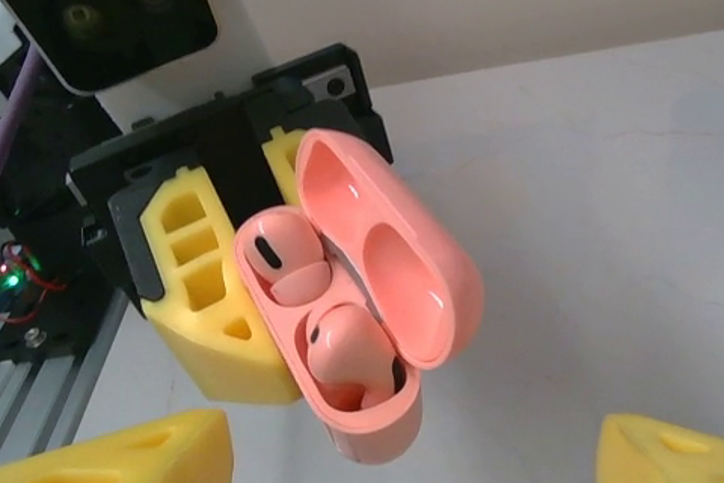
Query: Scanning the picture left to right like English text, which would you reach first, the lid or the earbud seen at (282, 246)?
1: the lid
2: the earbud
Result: 2
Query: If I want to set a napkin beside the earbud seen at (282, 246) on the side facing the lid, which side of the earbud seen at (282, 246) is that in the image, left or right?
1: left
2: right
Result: 2
